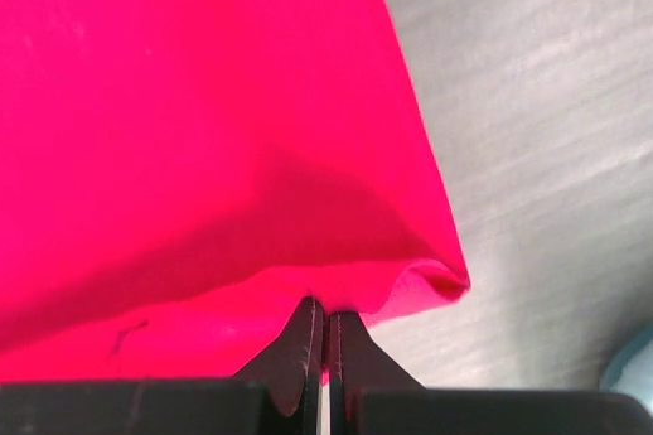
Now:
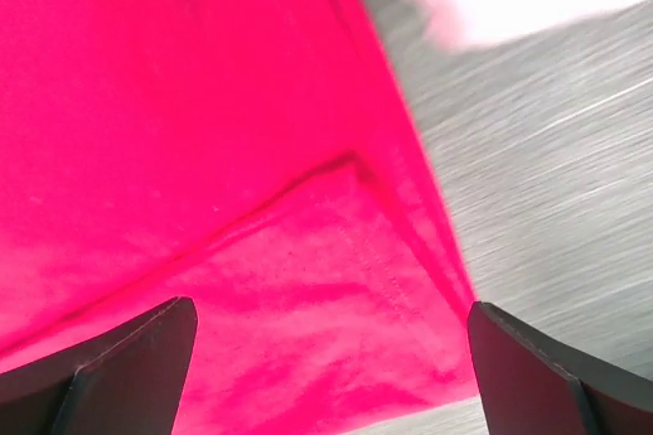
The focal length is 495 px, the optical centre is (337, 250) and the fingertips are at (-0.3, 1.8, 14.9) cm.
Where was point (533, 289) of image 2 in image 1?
[503, 170]
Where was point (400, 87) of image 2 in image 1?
out of view
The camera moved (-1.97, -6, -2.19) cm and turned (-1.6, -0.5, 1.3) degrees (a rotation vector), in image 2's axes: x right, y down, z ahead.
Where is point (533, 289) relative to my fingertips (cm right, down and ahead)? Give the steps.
Same point in image 1: (503, 170)
Lens distortion: small
Without the rotation = (503, 170) rotated by (1.6, 0.5, -1.3) degrees = (507, 152)
Disparity in y = 152 - 289 = -137 px
Pixels from centre = 152 - 250 = -98 px
Depth = (focal length * move down - pixels from centre * move ahead) / disparity = (495 * (-6) - (-98) * (-2.19)) / (-137) = (-2970 - 214.62) / (-137) = -3184.62 / (-137) = 23.2 cm
Right of the camera = (x - centre x) * depth / focal length = (533 - 337) * 23.2 / 495 = 9.2 cm
Down from the camera = (y - centre y) * depth / focal length = (289 - 250) * 23.2 / 495 = 1.8 cm
Offset = (right, down, depth) - fingertips = (9.2, 1.8, 23.2) - (-0.3, 1.8, 14.9) = (9.5, 0.0, 8.3) cm
If I closed now, would that point be between the fingertips? no
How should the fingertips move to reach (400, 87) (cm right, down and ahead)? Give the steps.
Same point in image 1: out of view, so can't triangulate
Depth: about 18.4 cm
Right of the camera = (x - centre x) * depth / focal length = (400 - 337) * 18.4 / 495 = 2.3 cm
Down from the camera = (y - centre y) * depth / focal length = (87 - 250) * 18.4 / 495 = -6.1 cm
Offset = (right, down, depth) - fingertips = (2.3, -6.1, 18.4) - (-0.3, 1.8, 14.9) = (2.6, -7.9, 3.5) cm
If I closed now, would that point be between the fingertips? no
